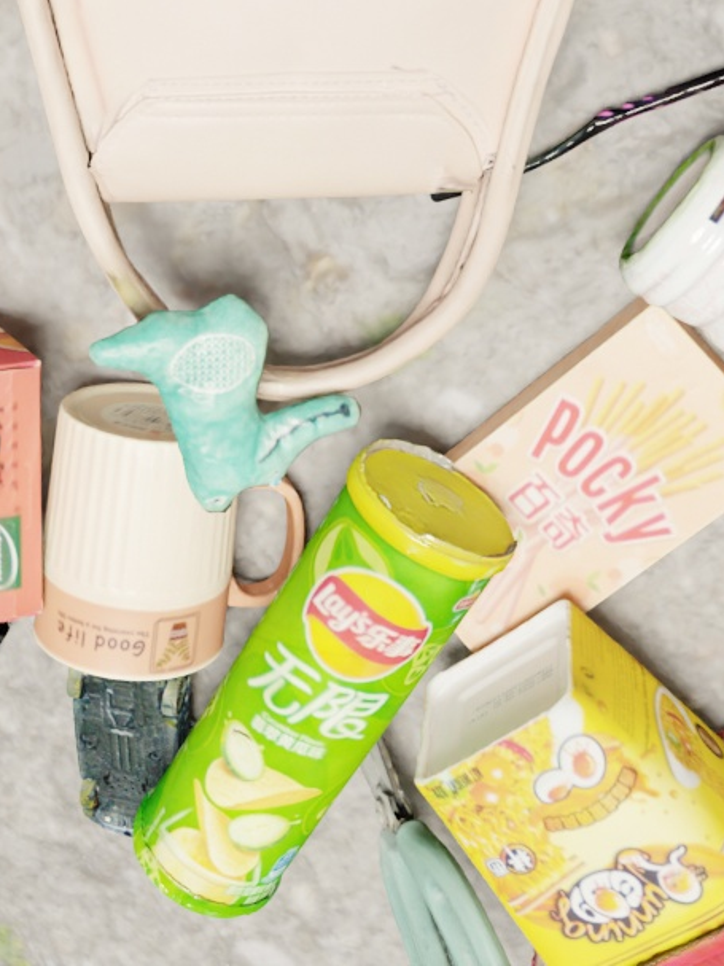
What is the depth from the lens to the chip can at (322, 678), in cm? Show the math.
Edge pixels: (461, 473), (165, 893)
True size across the line of sight ~ 21.3 cm
Size in pixels = sqrt((461 - 165)**2 + (893 - 473)**2) = 514 px
Focal length ~ 1460 px
Distance = focal length * true size / size in pixels = 1460 * 21.3 / 514 = 60.5 cm
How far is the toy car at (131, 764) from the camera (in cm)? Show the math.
Edge pixels: (127, 681), (127, 835)
True size across the line of sight ~ 7.3 cm
Size in pixels = 835 - 681 = 154 px
Distance = focal length * true size / size in pixels = 1460 * 7.3 / 154 = 69.2 cm
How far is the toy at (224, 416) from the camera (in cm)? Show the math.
Edge pixels: (149, 313), (276, 485)
True size across the line of sight ~ 8.2 cm
Size in pixels = sqrt((276 - 149)**2 + (485 - 313)**2) = 214 px
Distance = focal length * true size / size in pixels = 1460 * 8.2 / 214 = 55.9 cm
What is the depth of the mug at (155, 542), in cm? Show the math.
Edge pixels: (145, 383), (145, 680)
True size across the line of sight ~ 12.8 cm
Size in pixels = 680 - 383 = 297 px
Distance = focal length * true size / size in pixels = 1460 * 12.8 / 297 = 62.9 cm
